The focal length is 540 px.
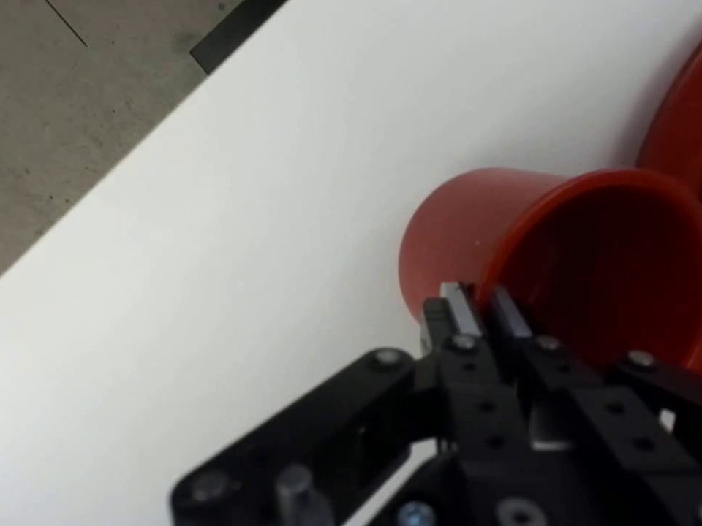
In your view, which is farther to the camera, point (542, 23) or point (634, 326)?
point (542, 23)

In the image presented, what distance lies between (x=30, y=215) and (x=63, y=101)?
0.903 ft

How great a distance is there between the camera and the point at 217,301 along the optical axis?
0.276m

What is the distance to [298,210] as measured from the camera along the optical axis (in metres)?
0.259

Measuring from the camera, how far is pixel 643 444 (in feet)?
0.285

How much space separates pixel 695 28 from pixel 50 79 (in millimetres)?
1252

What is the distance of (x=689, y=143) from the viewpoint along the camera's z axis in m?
0.228

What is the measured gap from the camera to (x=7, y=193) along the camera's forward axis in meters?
1.244

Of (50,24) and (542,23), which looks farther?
(50,24)

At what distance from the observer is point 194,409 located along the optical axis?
29.6 centimetres

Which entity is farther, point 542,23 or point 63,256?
point 63,256

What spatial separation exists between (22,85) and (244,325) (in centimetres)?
117.2

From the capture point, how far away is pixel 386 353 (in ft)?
0.394

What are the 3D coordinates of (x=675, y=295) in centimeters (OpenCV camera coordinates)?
(11.0, 1.1, 17.8)

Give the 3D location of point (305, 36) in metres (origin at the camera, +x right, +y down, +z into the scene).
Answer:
(-0.020, -0.099, 0.235)

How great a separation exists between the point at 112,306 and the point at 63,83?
3.548 ft

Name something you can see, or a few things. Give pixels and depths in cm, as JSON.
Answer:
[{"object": "mug", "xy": [456, 226], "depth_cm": 18.9}]

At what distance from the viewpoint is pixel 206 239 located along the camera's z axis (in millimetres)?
266
